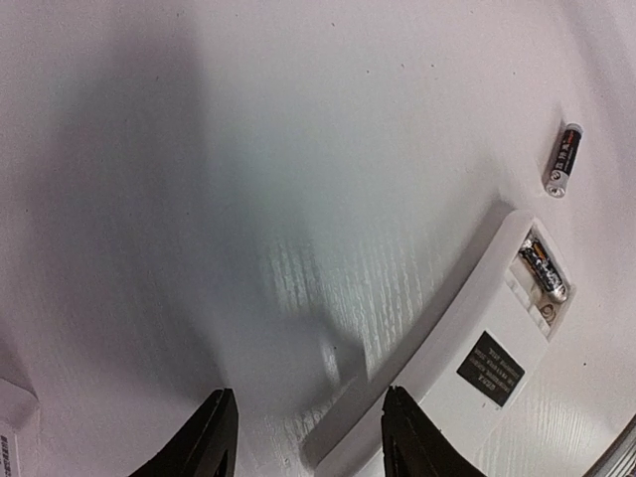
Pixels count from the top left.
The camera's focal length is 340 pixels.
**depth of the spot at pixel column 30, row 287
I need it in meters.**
0.079 meters

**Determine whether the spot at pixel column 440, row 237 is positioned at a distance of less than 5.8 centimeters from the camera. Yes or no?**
no

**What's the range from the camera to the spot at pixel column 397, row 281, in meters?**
0.109 meters

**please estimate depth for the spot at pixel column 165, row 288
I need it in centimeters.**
9.0 centimeters

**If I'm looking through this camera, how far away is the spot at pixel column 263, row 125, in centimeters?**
9.6 centimeters

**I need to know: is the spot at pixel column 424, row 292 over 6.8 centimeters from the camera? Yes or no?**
yes

